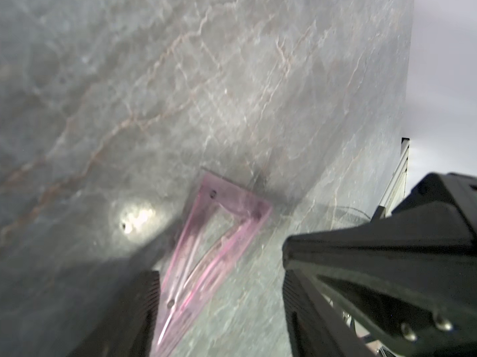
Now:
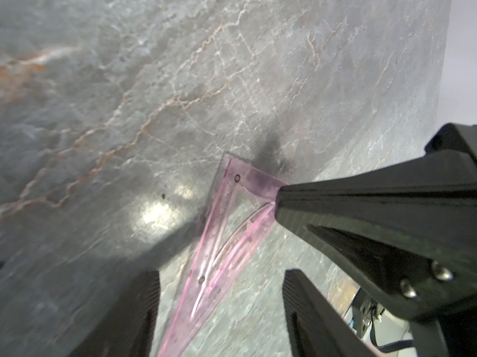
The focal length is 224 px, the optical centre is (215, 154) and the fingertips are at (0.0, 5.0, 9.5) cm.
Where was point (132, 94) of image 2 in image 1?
[78, 119]
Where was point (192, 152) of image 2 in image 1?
[155, 174]
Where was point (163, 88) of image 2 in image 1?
[116, 108]
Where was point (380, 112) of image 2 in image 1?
[352, 112]
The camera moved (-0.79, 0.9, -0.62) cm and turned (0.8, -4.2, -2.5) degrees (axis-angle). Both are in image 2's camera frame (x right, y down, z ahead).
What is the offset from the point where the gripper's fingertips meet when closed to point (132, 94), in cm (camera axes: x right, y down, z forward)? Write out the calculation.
Same point in image 1: (78, 119)
Lens distortion: small
With the camera's turn undone = (78, 119) rotated by (-0.8, 4.2, 2.5) degrees = (101, 118)
Disparity in x = 101 - 132 = -31 px
Pixels from centre = 101 - 215 = -114 px
Depth = (focal length * move right - pixels from centre * move ahead) / disparity = (224 * (-0.79) - (-114) * (-0.62)) / (-31) = (-176.96 - 70.68) / (-31) = -247.64 / (-31) = 8.0 cm
Right of the camera = (x - centre x) * depth / focal length = (132 - 215) * 8.0 / 224 = -3.0 cm
Down from the camera = (y - centre y) * depth / focal length = (94 - 154) * 8.0 / 224 = -2.1 cm
From the fingertips = (right, down, depth) - fingertips = (-3.0, -2.1, 8.0) - (0.0, 5.0, 9.5) = (-3.0, -7.1, -1.5) cm
Would closing now pinch that exact spot? no
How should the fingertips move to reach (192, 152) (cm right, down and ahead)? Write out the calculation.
Same point in image 1: (155, 174)
Lens distortion: small
With the camera's turn undone = (155, 174) rotated by (-0.8, 4.2, 2.5) degrees = (171, 175)
Disparity in y = 175 - 152 = 23 px
Pixels from centre = 175 - 154 = 21 px
Depth = (focal length * move down - pixels from centre * move ahead) / disparity = (224 * 0.9 - 21 * (-0.62)) / 23 = (201.6 - (-13.02)) / 23 = 214.62 / 23 = 9.3 cm
Right of the camera = (x - centre x) * depth / focal length = (192 - 215) * 9.3 / 224 = -1.0 cm
Down from the camera = (y - centre y) * depth / focal length = (152 - 154) * 9.3 / 224 = -0.1 cm
From the fingertips = (right, down, depth) - fingertips = (-1.0, -0.1, 9.3) - (0.0, 5.0, 9.5) = (-1.0, -5.1, -0.2) cm
Would closing now pinch that exact spot? no
